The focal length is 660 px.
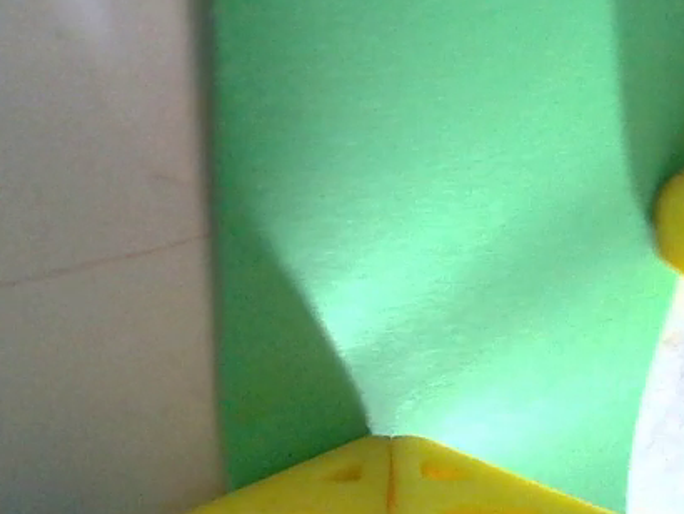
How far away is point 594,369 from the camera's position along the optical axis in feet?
0.41

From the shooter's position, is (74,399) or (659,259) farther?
(659,259)

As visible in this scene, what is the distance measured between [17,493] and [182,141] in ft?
0.12

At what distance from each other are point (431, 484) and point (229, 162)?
4.3 centimetres

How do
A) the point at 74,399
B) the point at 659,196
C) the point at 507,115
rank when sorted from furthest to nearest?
the point at 659,196 > the point at 507,115 > the point at 74,399

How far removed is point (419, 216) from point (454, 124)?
0.040 feet

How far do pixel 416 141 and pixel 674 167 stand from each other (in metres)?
0.06

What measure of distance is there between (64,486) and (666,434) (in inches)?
5.83

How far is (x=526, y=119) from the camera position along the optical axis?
0.281 feet

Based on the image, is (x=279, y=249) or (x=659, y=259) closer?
(x=279, y=249)

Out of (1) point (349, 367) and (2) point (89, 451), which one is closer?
(2) point (89, 451)

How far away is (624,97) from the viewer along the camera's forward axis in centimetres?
9.5

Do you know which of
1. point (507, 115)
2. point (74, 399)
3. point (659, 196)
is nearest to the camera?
point (74, 399)

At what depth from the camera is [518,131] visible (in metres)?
0.09

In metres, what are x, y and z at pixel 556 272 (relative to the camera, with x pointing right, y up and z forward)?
(0.035, -0.003, 0.105)

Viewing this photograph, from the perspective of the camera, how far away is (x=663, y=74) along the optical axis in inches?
3.81

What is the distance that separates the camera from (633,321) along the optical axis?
0.13 metres

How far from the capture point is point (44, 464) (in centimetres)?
6.4

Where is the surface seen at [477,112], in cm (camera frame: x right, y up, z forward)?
(1.7, 1.8, 8.0)

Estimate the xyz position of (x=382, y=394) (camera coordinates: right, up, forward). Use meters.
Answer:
(0.006, -0.019, 0.093)

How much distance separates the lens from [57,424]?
6.3 centimetres

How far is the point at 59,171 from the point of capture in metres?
0.05
